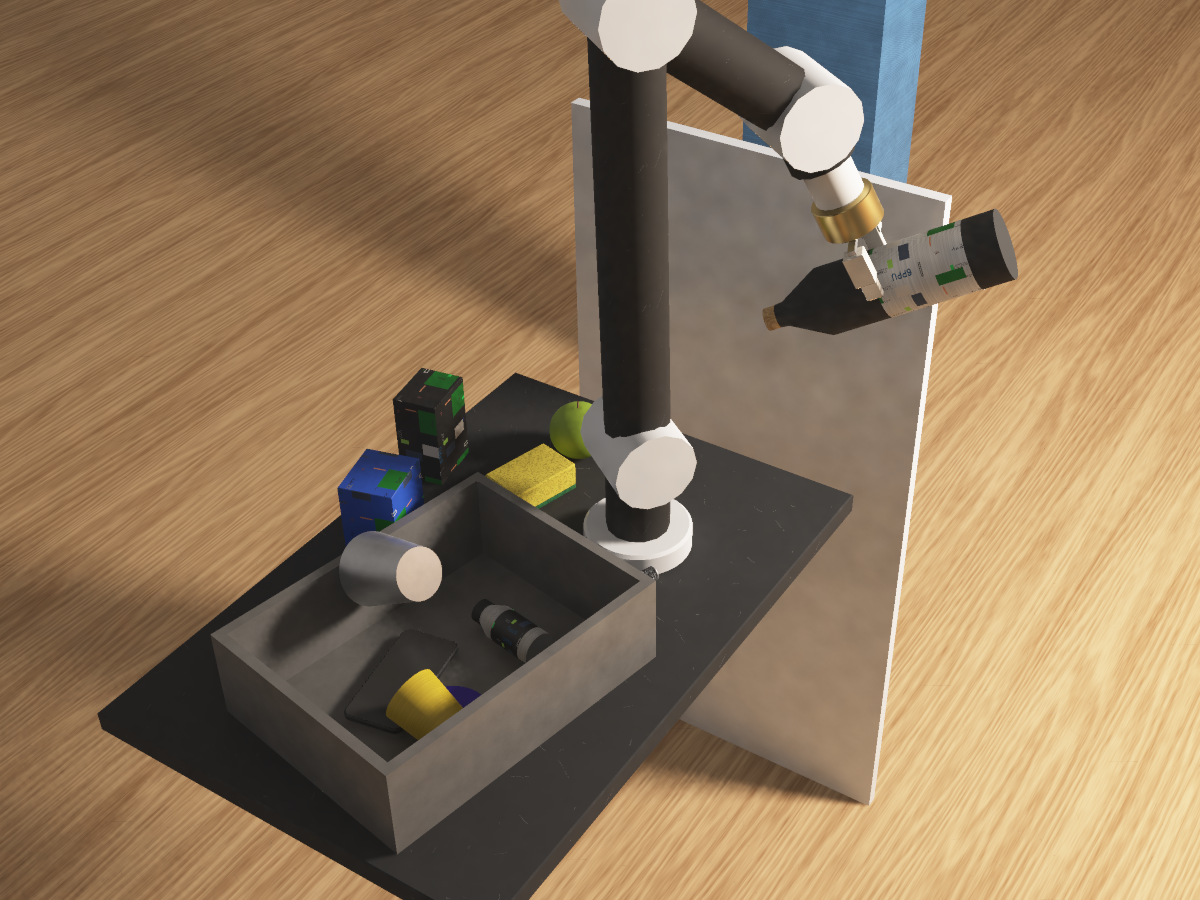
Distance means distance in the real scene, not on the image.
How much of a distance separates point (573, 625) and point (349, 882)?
0.924 metres

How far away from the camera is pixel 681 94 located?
16.556 feet

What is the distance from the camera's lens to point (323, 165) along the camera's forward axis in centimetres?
468.9

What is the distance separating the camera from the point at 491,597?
1.971 m

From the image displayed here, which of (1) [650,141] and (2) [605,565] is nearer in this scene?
(1) [650,141]

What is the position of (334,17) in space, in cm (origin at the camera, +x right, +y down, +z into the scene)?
(-93.5, -152.3, 561.0)

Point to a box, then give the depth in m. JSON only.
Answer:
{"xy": [432, 423], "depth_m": 2.097}

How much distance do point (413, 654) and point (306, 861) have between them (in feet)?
3.046

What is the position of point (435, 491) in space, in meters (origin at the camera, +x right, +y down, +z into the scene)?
(-0.222, 0.056, 2.147)

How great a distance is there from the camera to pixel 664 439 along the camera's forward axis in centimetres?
189.3

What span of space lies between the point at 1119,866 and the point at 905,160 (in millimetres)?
1424

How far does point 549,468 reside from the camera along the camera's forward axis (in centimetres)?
211.8

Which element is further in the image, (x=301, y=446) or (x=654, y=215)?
(x=301, y=446)

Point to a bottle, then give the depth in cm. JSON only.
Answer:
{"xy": [903, 277], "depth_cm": 190.6}

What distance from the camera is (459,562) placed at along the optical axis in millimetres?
2011

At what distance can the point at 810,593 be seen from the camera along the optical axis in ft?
8.311

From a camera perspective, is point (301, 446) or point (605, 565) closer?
point (605, 565)

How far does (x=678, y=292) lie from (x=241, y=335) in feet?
6.175

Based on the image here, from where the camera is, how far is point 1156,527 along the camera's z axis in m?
3.300
